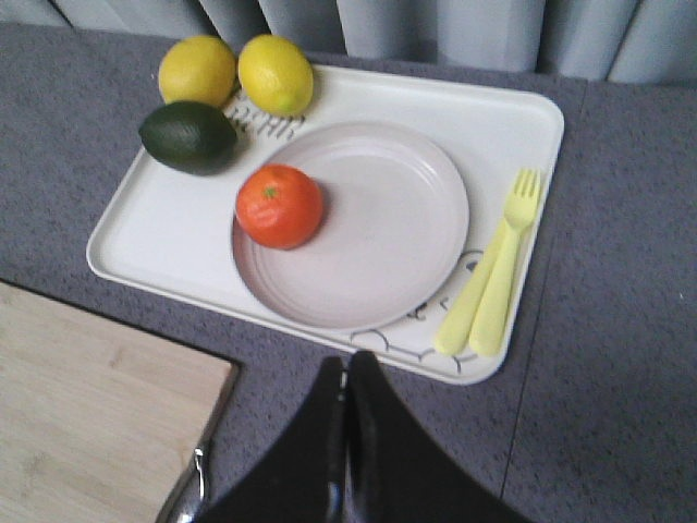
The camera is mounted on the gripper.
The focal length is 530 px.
Input: how wide would u say the dark green fruit is
Measure in centimetres. A rough figure will do. Reply in plain English.
Output: The span of the dark green fruit from edge to edge is 8 cm.
Input: What's the depth to the dark green fruit, in centimetres? A rough figure will do. Reply in plain English.
Output: The dark green fruit sits 46 cm from the camera.
